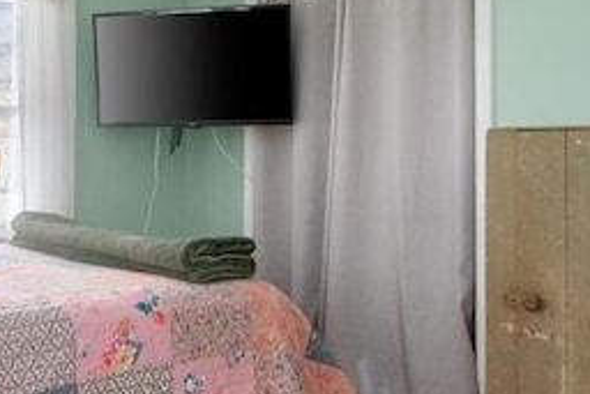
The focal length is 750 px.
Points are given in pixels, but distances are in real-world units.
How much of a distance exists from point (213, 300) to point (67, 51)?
1.88 metres

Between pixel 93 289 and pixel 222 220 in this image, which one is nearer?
pixel 93 289

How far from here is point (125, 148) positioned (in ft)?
13.2

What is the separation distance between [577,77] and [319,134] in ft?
3.86

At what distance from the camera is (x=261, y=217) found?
154 inches

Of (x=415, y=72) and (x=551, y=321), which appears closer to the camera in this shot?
(x=551, y=321)

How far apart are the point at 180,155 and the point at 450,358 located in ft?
6.16

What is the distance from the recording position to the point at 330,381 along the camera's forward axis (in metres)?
2.64

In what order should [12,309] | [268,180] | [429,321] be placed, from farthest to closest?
[268,180] > [429,321] > [12,309]

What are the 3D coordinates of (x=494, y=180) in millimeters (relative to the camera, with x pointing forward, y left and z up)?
(2667, -639, 58)

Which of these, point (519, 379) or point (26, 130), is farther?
point (26, 130)

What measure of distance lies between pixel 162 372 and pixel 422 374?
1.41m

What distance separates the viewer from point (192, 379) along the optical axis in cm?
228

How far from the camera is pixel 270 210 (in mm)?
3877

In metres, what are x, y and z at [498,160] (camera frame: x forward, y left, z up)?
(2.65, -0.65, 0.13)

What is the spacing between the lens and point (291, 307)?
2582 millimetres

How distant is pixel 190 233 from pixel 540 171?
7.31 feet

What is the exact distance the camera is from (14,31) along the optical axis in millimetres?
3526

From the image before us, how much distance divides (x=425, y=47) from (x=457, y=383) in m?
1.37

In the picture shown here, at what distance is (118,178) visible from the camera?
4.01 m

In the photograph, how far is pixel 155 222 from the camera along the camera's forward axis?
4.20 meters

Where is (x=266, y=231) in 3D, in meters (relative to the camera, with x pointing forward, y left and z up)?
(3.89, 0.16, -0.17)

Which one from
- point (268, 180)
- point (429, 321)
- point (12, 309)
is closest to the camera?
point (12, 309)
